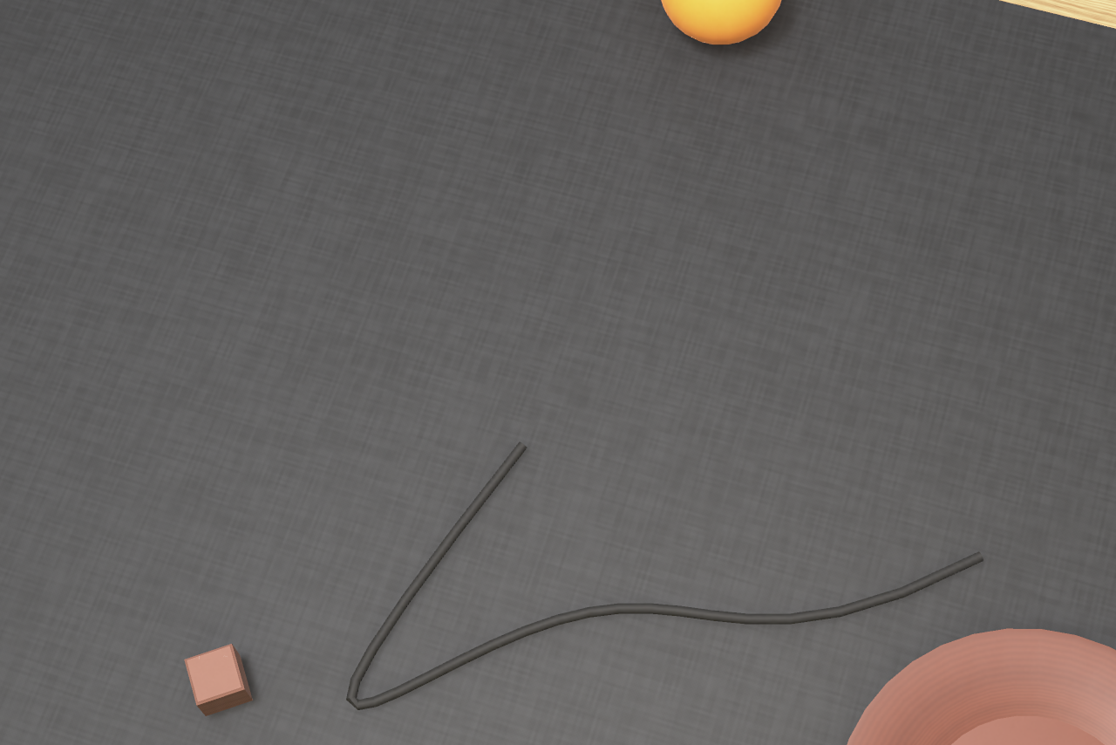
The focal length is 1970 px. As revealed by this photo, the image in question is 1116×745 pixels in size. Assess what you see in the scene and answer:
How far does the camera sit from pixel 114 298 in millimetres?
1220

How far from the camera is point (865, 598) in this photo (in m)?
1.12

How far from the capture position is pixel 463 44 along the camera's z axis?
1284 millimetres

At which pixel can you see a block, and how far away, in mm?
(218, 680), 1093 mm

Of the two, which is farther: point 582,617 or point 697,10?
point 697,10

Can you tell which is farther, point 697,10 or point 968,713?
point 697,10

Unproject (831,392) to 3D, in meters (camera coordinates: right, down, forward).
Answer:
(0.163, 0.012, 1.177)

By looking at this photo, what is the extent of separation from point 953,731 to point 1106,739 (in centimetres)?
8.3

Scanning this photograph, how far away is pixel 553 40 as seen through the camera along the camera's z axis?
1.28m

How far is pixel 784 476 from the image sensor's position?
115.7 centimetres

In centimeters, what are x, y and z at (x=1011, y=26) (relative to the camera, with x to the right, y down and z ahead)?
(29.3, -22.3, 127.4)

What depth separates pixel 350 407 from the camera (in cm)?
118.5

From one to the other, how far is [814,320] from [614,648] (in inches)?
9.36

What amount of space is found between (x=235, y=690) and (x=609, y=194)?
1.262 feet

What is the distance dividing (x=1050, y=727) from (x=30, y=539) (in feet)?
1.95

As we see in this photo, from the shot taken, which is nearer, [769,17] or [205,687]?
[205,687]

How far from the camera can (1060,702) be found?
3.575 feet

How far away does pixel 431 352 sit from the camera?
1197 mm
